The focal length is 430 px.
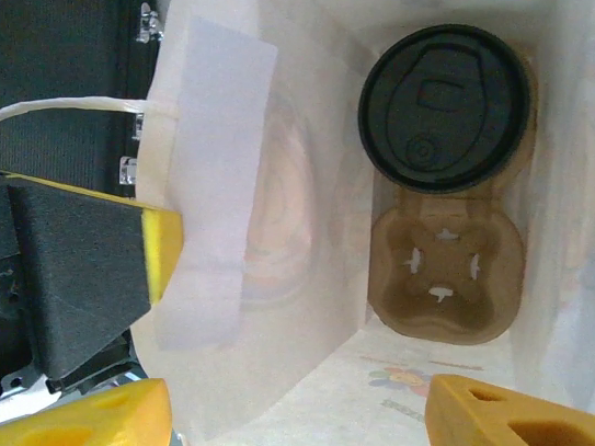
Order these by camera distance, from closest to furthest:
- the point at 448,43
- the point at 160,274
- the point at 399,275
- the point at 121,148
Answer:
the point at 160,274, the point at 448,43, the point at 399,275, the point at 121,148

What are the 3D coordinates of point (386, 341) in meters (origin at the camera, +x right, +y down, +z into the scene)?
(0.063, 0.085, 0.306)

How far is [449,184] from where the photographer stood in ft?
0.750

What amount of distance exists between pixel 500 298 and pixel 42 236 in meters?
0.292

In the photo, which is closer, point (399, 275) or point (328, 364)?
point (328, 364)

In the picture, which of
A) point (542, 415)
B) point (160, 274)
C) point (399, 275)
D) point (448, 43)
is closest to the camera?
point (542, 415)

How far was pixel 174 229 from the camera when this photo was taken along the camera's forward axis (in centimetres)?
15.4

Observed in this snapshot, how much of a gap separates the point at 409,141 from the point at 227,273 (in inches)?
4.73

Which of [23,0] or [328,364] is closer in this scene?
[328,364]

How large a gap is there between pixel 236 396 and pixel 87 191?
0.119 metres

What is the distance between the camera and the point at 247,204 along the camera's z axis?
0.186 m

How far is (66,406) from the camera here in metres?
0.076

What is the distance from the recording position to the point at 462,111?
0.219 m

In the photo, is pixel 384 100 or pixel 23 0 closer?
pixel 384 100

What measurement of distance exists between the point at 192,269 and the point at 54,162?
341 mm

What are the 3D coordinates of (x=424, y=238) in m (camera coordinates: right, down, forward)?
(0.102, 0.012, 0.347)

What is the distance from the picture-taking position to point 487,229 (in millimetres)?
316

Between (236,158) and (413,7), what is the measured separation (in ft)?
0.424

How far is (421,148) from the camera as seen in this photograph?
22.9cm

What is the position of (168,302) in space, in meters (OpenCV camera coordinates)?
(-0.049, 0.030, 0.162)

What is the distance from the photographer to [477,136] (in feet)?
0.715

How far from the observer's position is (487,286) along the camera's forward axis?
0.316m
